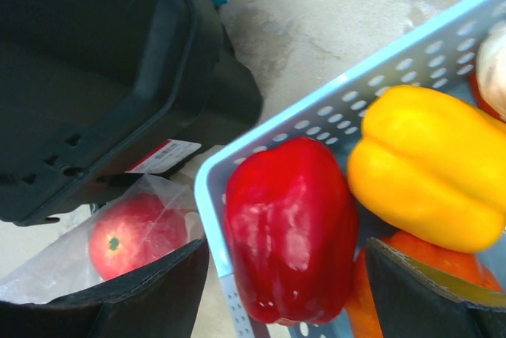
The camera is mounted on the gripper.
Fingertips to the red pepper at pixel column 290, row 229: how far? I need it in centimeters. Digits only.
0.9
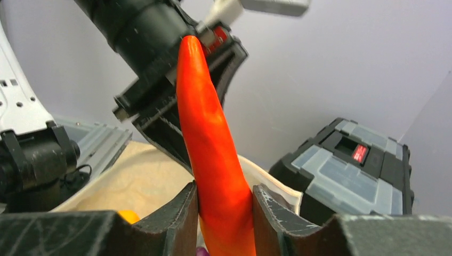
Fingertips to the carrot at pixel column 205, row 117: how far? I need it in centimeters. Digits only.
5.3
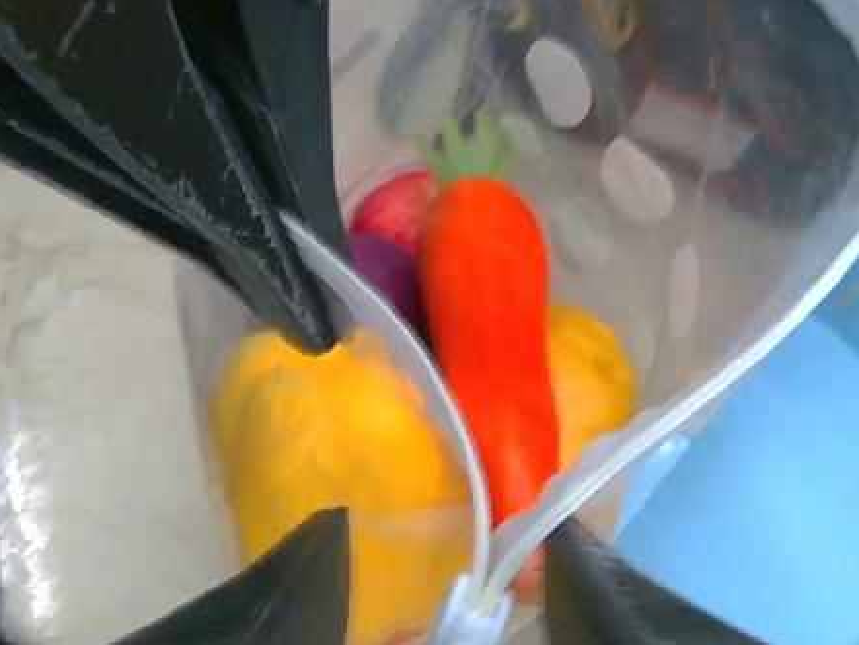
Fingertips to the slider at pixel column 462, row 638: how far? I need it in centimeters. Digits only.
2.8
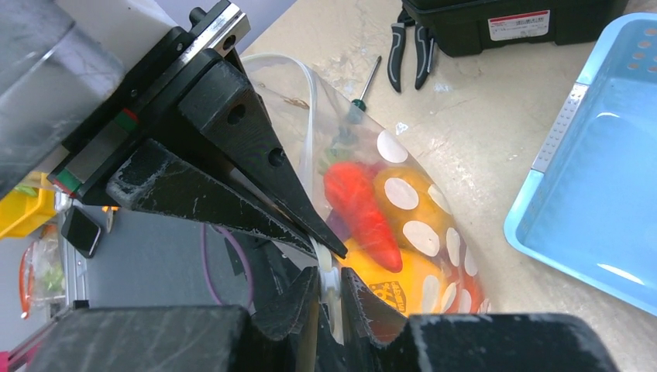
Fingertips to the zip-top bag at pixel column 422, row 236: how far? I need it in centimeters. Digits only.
10.9
